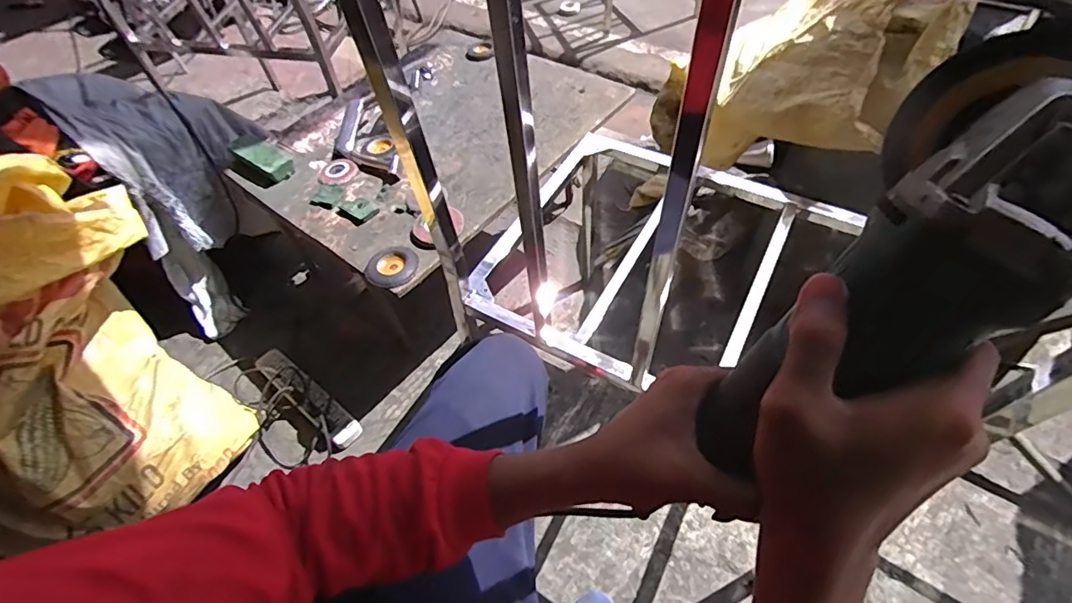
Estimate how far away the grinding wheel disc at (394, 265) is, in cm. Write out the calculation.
Edge pixels: (365, 267), (418, 267)
Real span ≈ 9.6 cm
Span in the image = 418 − 365 = 53 px
Focal length ≈ 510 px
Depth = focal length × real span ÷ span in the image = 510 × 9.6 ÷ 53 = 92.4 cm
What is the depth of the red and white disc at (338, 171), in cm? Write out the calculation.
Edge pixels: (318, 175), (359, 170)
Real span ≈ 9.1 cm
Span in the image = √((359 − 318)² + (175 − 170)²) = 41 px
Depth = focal length × real span ÷ span in the image = 510 × 9.1 ÷ 41 = 113.2 cm
